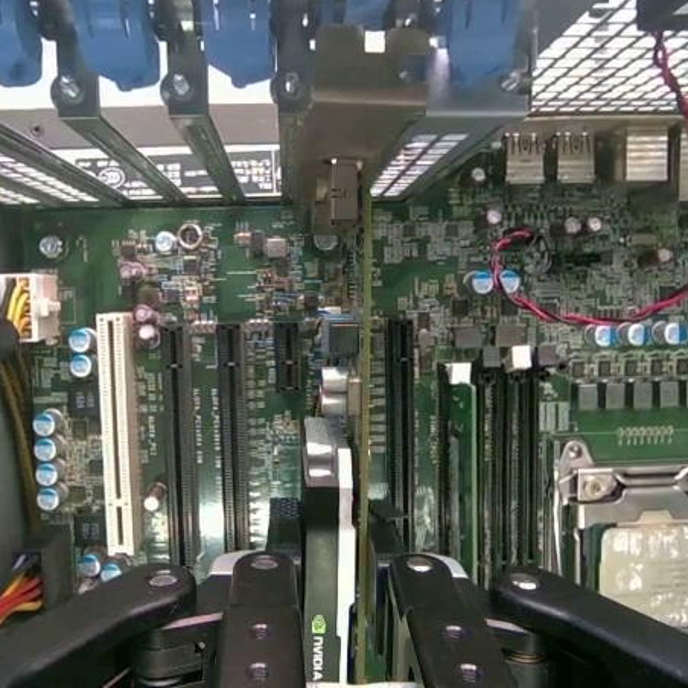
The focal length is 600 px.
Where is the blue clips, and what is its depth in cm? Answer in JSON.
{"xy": [116, 28], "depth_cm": 9.5}
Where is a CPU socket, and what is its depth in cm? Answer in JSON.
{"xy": [649, 545], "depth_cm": 22.4}
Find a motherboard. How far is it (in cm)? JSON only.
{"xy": [229, 262], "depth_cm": 22.0}
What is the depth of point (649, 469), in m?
0.226
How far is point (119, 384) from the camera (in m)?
0.211
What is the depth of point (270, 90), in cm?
11.1
